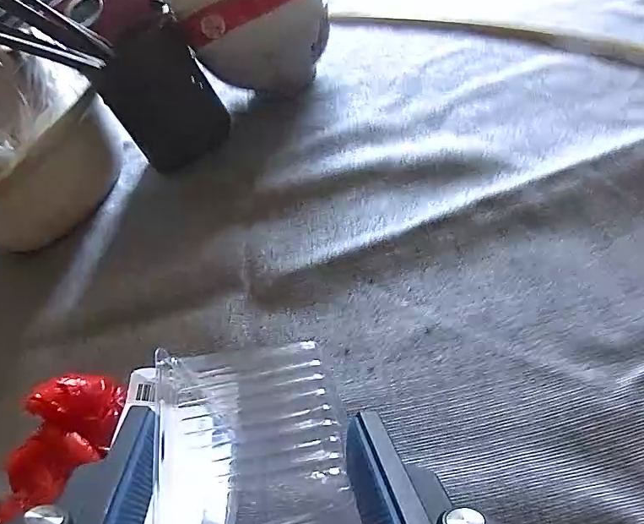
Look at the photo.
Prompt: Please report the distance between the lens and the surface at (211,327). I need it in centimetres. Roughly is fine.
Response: 25 cm

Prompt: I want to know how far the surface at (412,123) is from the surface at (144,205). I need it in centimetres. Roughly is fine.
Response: 20 cm

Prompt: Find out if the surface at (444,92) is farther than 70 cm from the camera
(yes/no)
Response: No

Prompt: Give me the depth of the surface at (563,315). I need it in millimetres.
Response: 191 mm

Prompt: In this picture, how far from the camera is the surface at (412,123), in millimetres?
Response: 310 mm

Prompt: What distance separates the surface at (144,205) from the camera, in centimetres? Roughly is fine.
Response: 36 cm

